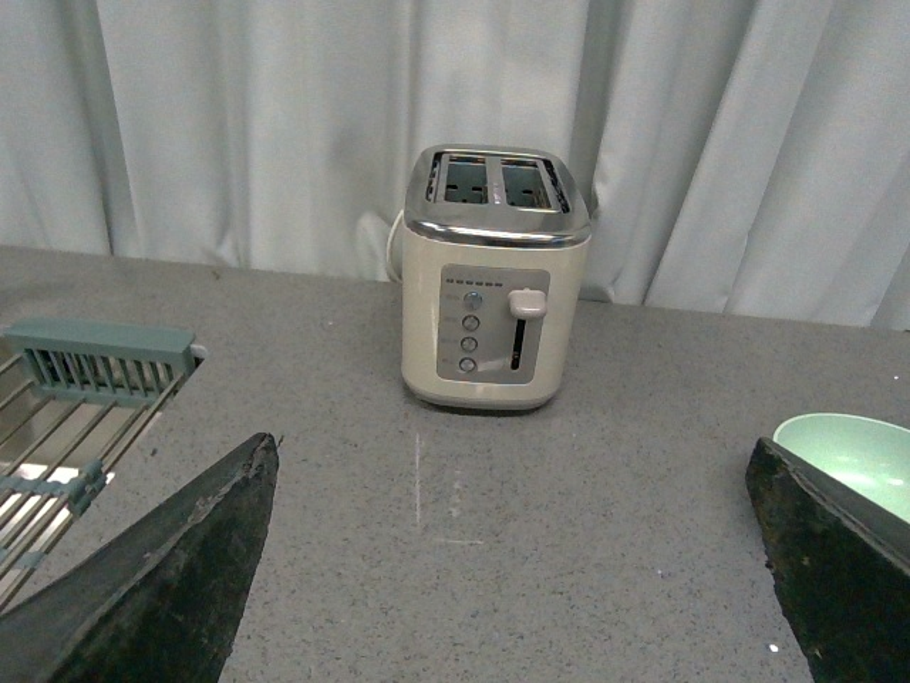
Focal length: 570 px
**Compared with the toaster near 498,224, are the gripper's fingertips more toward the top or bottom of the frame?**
Bottom.

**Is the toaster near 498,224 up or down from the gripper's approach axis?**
Down.

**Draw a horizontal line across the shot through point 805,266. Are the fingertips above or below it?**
Below.

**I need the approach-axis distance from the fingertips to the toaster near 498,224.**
337 mm.

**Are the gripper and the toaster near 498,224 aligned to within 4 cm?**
No.

